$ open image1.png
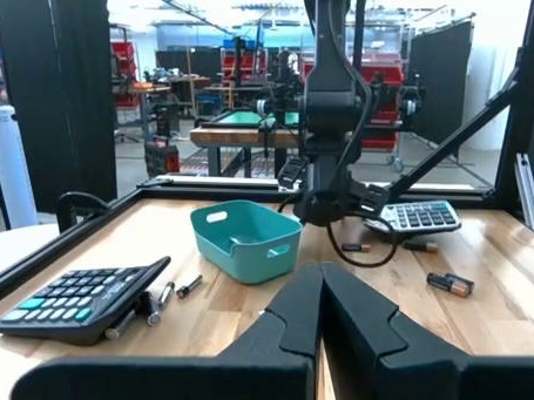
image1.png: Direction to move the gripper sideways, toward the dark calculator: left.
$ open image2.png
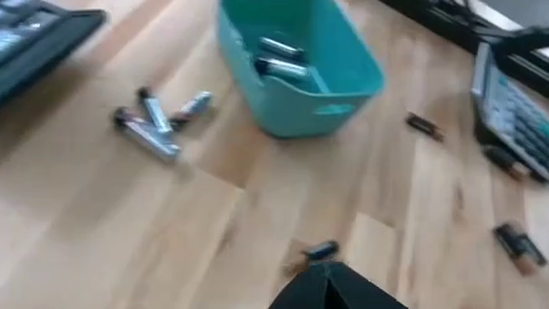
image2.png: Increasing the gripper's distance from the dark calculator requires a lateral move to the left.
